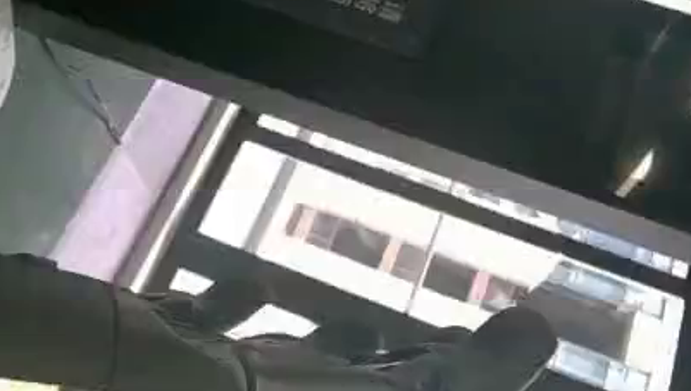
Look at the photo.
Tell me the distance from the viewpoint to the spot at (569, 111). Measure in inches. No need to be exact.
17 inches.
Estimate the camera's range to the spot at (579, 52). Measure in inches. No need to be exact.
17 inches.
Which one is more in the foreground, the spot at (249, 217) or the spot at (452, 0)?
The spot at (452, 0).
